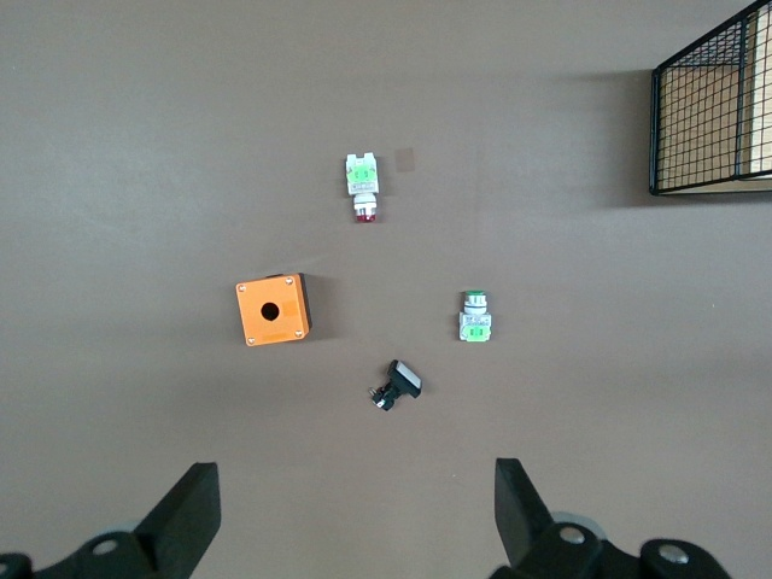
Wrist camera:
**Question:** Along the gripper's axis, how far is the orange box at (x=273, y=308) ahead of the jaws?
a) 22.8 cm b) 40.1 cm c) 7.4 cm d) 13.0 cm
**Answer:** b

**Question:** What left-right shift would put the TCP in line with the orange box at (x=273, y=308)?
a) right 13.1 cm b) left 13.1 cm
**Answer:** b

